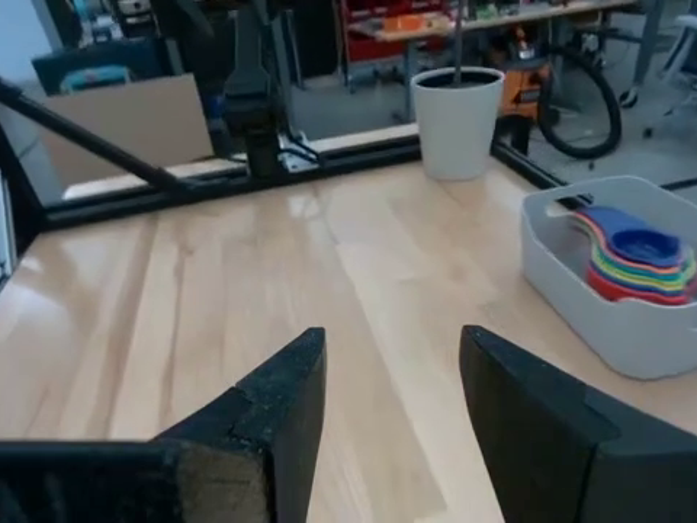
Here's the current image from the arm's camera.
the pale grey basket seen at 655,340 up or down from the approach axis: down
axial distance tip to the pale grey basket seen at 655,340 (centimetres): 21
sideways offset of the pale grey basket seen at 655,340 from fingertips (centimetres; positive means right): 21
